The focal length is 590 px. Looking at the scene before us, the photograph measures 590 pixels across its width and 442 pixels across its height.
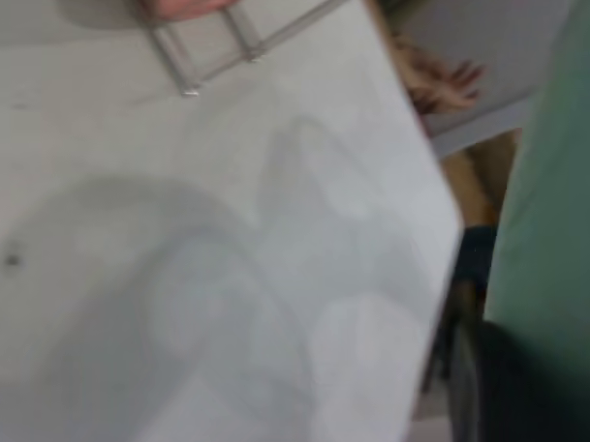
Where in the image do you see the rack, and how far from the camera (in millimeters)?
(222, 37), 391 millimeters

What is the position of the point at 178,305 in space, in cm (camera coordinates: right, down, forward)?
(-5.7, 4.1, 28.9)

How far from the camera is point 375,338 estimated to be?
1.481 ft

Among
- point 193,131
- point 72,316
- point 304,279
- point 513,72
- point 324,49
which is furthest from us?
point 513,72

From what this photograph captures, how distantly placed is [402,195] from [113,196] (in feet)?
1.206

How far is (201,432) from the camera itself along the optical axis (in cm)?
27.8

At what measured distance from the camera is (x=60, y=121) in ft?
0.853

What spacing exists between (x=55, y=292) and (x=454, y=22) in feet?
4.506

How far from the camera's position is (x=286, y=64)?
0.458 metres

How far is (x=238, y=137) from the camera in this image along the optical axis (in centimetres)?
37.4

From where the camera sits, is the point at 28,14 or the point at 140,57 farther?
the point at 140,57

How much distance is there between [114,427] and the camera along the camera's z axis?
240mm

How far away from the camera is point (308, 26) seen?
0.512 m

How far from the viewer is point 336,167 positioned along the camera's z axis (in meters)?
0.481

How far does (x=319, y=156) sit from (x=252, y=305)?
16.3cm

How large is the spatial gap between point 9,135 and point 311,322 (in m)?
0.217

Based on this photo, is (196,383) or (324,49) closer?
(196,383)

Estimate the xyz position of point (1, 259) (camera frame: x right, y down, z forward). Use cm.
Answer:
(-10.7, 1.4, 21.9)
